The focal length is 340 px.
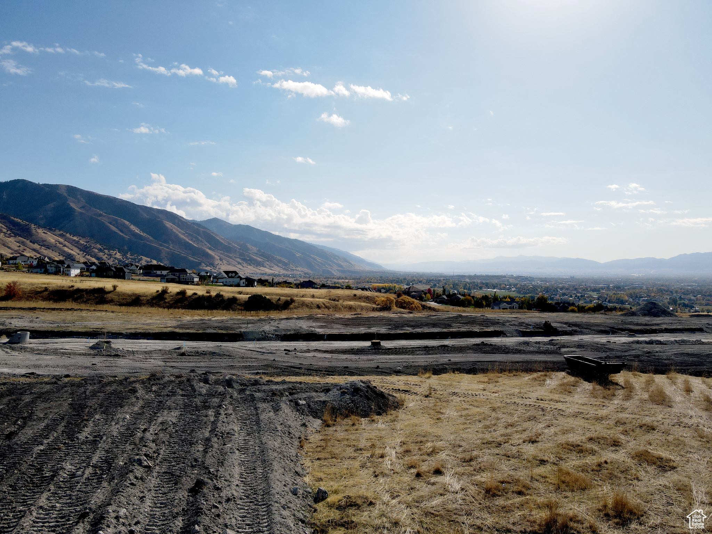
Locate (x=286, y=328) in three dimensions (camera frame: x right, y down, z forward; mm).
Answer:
(-7502, 6637, 36625)

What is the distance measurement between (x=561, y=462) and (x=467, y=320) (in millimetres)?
39260

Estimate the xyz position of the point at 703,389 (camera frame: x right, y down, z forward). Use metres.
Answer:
(17.51, 6.20, 17.08)

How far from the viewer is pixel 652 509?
7.04 meters

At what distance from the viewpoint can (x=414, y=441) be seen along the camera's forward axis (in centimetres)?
1038

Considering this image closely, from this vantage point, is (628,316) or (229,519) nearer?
(229,519)

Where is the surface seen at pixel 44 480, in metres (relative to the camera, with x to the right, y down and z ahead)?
(-6.62, 4.53, 7.19)

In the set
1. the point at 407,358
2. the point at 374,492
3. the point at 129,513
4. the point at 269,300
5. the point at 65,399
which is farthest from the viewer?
the point at 269,300

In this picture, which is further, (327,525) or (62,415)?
(62,415)

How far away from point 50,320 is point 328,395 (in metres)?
36.8

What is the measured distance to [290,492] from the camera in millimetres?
7391

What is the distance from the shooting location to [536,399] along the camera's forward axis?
1520 centimetres

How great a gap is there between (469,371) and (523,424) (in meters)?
11.1

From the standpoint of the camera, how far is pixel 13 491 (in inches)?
265

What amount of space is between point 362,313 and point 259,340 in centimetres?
2497

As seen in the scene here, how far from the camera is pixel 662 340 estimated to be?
120ft

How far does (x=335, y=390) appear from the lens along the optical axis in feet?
47.5

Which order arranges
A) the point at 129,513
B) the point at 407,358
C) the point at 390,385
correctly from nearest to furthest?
the point at 129,513 < the point at 390,385 < the point at 407,358

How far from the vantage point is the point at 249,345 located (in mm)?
29234

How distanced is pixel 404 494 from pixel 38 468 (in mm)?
8208

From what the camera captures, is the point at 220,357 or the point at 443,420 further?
the point at 220,357

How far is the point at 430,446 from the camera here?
9.86m

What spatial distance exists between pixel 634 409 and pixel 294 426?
535 inches
